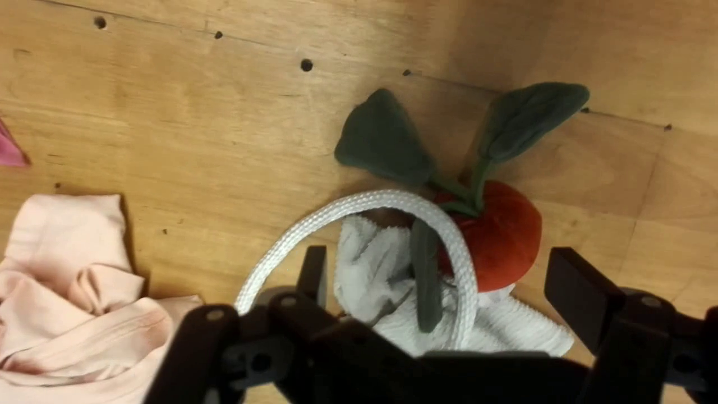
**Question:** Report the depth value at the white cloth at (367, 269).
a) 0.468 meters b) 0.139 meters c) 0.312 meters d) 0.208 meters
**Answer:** c)

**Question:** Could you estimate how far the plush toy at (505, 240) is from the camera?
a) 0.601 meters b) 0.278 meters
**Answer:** b)

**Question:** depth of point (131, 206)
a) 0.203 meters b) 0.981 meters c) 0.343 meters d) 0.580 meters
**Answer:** c)

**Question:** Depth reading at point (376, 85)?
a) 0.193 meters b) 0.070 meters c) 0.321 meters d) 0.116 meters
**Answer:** c)

